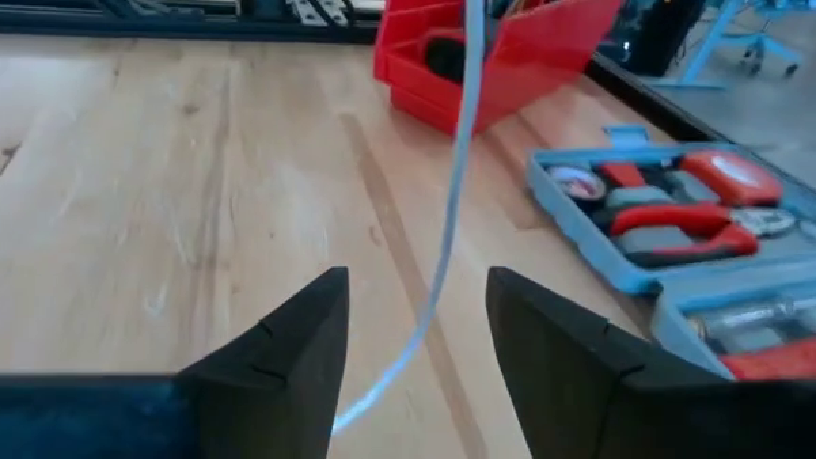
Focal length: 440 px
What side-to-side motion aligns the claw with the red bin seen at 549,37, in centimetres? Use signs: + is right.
12.7
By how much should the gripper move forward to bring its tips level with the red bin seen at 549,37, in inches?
11.5
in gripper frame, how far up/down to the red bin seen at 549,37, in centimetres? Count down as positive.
-6.4
